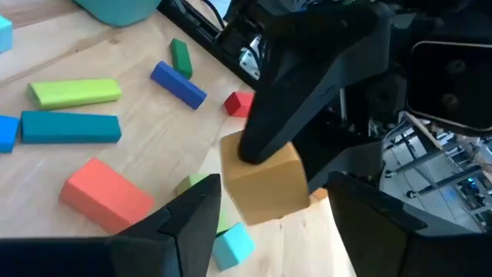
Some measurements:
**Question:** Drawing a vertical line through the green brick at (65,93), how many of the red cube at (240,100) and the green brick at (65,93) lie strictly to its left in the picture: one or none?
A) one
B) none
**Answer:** B

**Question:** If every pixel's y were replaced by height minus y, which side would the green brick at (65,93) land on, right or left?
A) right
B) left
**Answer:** B

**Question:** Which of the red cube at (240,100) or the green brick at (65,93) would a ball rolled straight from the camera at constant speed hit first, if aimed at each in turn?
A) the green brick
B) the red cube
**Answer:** A

